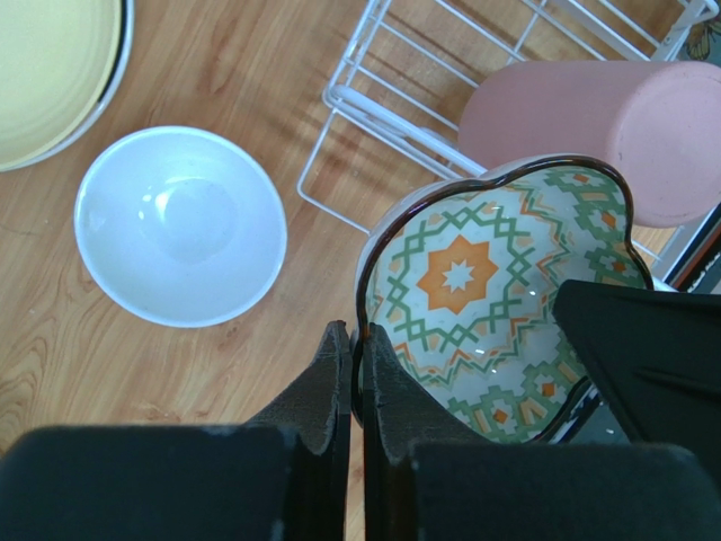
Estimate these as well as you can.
Input: depth from camera for the pink tumbler cup near <649, 115>
Use a full sentence.
Output: The pink tumbler cup near <649, 115> is at a depth of 173 millimeters.
Input: Guess how far the white bowl near <179, 213> is from the lens. Use a full sentence.
Output: The white bowl near <179, 213> has a depth from the camera of 317 millimeters.
Input: Exceeds 200 millimeters in width: the white bowl near <179, 213>? Write 1 for yes and 0 for no.
Output: 0
